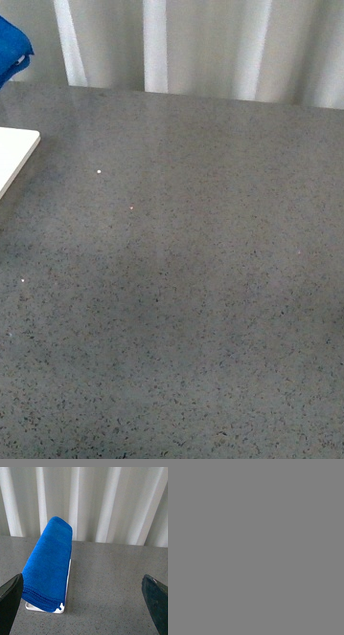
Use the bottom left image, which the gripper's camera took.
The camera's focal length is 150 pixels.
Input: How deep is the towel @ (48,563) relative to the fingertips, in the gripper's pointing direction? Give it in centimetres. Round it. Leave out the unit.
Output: 19
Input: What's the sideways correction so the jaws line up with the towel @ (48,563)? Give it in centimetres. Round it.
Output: left 5
